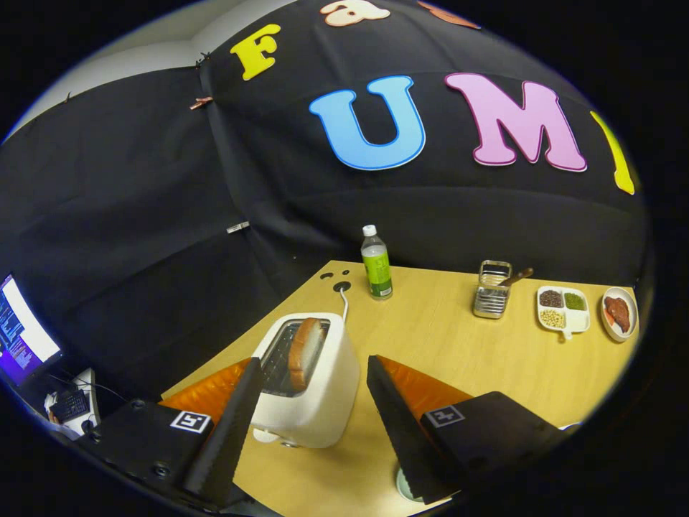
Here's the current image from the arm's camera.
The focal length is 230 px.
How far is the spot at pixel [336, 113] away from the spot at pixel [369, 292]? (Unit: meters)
About 0.606 meters
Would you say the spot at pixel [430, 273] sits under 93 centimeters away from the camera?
Yes
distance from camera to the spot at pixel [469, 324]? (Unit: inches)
About 17.1 inches
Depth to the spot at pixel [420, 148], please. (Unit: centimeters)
About 52.7 centimeters
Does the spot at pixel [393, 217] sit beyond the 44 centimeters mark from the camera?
Yes
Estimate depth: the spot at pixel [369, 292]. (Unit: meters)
About 0.644 meters
